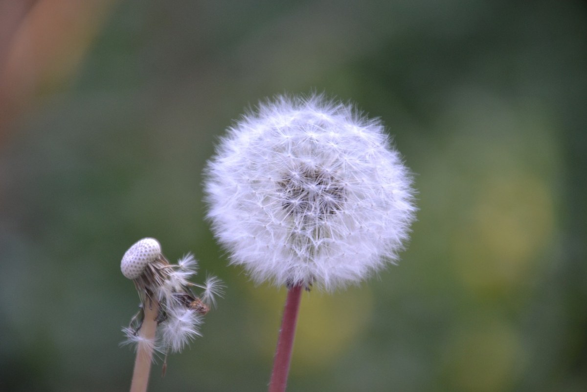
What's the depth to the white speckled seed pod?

15.5cm

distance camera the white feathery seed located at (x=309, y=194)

19.1cm

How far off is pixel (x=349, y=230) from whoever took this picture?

19.3cm

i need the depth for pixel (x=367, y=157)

20.1cm

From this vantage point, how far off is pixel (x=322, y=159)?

19.7cm

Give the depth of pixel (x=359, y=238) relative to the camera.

19.2cm

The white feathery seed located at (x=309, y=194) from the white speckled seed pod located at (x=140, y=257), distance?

5.0cm

